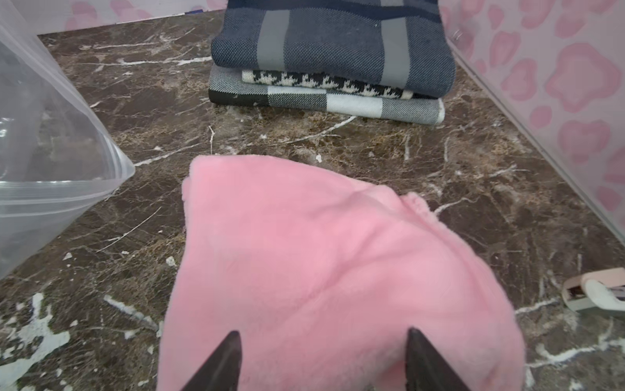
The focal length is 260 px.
The scene depth at the spot at pixel (530, 124) is 44.5 centimetres.
The scene depth at the spot at pixel (580, 12) is 35.0 centimetres.
The scene depth at the spot at pixel (376, 16) is 34.6 centimetres.
The scene depth at the spot at pixel (553, 5) is 37.4 centimetres.
